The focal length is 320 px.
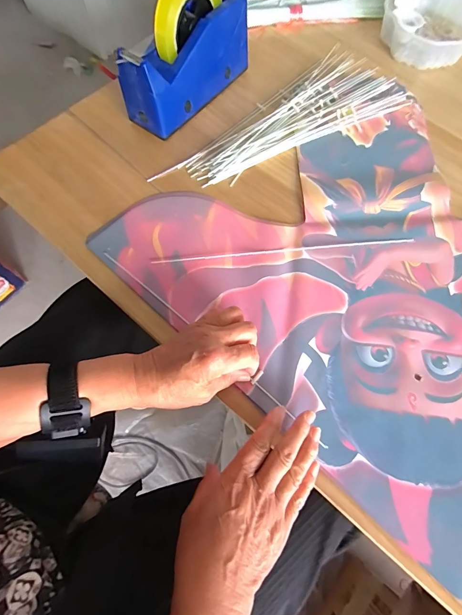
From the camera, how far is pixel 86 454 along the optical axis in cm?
30.8

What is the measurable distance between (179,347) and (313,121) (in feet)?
1.281

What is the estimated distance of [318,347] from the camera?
0.353 m

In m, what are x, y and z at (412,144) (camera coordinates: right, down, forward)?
(0.265, -0.237, 0.458)

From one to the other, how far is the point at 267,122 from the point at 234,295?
0.891 feet

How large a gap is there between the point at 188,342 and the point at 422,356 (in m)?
0.259

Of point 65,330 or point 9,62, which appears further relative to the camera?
point 9,62

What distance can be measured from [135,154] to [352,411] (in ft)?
1.427

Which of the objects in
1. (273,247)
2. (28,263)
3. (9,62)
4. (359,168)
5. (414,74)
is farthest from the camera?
(9,62)

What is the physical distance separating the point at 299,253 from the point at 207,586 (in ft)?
1.074

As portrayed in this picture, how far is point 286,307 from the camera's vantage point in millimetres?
372

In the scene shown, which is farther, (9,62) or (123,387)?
(9,62)

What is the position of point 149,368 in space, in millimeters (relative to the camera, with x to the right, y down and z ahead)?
(-72, 54, 291)

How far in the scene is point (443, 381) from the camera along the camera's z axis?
33.9 centimetres

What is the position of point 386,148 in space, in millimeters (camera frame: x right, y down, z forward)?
(226, -231, 460)

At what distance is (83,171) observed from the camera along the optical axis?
17.79 inches

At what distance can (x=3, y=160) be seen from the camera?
45.7 cm

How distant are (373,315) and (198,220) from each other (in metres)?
0.244

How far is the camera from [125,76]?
0.412 meters

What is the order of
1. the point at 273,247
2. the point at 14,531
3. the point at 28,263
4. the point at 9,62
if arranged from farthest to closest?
1. the point at 9,62
2. the point at 28,263
3. the point at 273,247
4. the point at 14,531

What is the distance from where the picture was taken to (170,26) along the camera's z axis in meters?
0.404

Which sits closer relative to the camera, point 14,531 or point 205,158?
point 14,531

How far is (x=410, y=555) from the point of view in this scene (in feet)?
0.944
